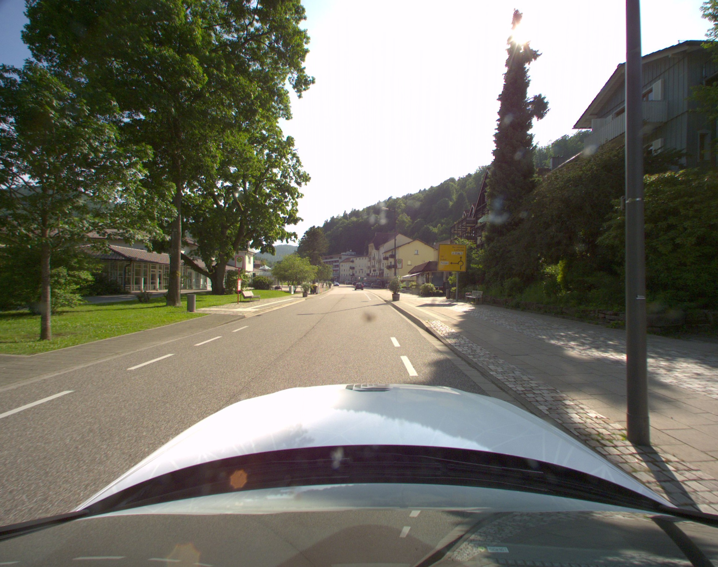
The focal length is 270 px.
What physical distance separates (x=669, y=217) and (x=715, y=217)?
0.93m

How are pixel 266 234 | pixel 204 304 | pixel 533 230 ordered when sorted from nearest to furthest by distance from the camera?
1. pixel 533 230
2. pixel 204 304
3. pixel 266 234

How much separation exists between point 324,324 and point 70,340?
22.8ft

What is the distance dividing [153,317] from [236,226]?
2022 cm

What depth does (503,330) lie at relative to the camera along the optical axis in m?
7.90

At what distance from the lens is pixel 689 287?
728cm

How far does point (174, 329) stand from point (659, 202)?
15844mm

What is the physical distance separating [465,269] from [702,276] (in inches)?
647

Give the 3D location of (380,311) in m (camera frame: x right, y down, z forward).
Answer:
(0.89, 1.56, 14.58)

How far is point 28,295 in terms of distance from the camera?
9.44 meters

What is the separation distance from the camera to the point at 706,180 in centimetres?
721

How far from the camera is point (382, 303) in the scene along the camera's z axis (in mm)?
19978

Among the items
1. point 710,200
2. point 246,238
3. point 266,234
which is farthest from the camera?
point 246,238

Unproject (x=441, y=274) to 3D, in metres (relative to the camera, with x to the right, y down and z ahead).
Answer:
(11.99, -1.14, 41.69)

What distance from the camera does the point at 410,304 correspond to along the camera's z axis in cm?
1717

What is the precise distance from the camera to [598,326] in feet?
27.5

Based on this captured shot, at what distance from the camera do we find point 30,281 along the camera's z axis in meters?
9.77

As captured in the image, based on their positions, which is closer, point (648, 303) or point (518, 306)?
point (648, 303)

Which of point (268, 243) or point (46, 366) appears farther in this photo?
point (268, 243)

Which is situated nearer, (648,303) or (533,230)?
(648,303)

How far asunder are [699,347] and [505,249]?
13.2 metres

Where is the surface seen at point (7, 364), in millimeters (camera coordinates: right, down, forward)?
(-6695, 1536, 5039)

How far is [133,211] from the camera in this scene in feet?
26.0
